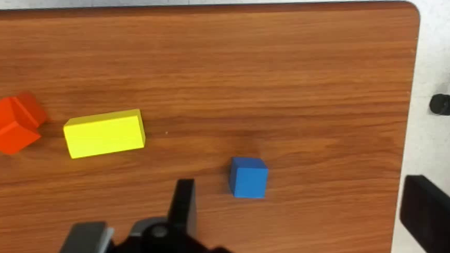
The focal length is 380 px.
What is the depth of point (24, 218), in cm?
35.5
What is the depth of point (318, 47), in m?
0.34
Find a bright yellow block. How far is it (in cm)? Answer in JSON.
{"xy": [104, 133], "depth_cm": 31.1}
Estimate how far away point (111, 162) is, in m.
0.35
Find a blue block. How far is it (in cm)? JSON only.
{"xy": [248, 178], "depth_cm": 33.9}
